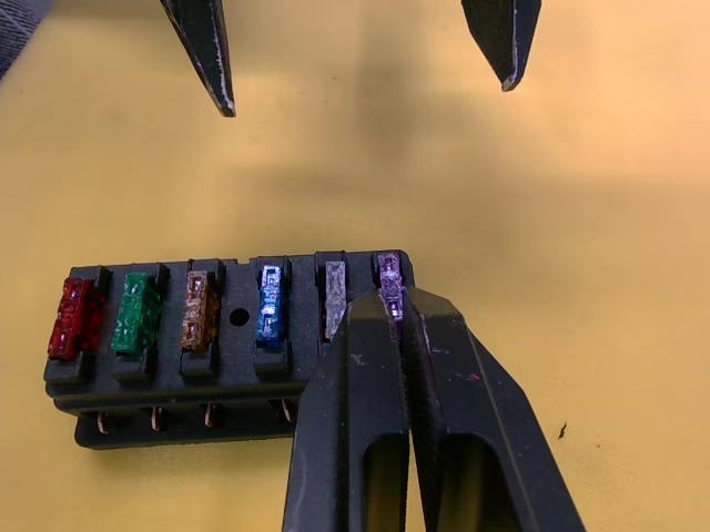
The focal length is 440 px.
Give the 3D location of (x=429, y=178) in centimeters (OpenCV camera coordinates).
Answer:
(2.9, -3.1, 16.4)

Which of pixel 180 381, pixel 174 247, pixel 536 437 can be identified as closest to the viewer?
pixel 536 437

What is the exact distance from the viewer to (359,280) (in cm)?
11.7

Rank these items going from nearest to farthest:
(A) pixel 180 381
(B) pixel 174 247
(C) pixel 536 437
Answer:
(C) pixel 536 437 → (A) pixel 180 381 → (B) pixel 174 247

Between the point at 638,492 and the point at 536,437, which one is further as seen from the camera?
the point at 638,492

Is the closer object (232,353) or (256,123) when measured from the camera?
(232,353)

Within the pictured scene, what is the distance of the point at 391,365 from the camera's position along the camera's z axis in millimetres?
68

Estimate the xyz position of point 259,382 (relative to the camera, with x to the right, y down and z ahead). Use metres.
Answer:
(-0.023, 0.030, 0.106)

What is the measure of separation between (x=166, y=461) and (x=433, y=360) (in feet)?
0.312

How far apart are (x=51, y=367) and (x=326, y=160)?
114mm

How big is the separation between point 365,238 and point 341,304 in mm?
46

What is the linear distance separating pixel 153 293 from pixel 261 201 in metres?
0.061

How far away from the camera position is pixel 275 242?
154mm

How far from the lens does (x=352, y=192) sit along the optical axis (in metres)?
0.164

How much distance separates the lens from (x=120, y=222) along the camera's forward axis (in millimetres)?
159

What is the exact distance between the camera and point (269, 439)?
0.407 ft

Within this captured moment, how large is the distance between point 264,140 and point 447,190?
77 millimetres

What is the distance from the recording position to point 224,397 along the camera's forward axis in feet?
0.352

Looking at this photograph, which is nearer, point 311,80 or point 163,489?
point 163,489

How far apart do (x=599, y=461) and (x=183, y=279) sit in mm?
125

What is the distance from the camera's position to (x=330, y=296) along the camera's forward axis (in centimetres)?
11.2

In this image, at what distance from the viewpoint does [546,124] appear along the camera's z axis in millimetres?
175

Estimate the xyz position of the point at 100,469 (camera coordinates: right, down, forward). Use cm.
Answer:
(-7.2, 5.9, 12.2)
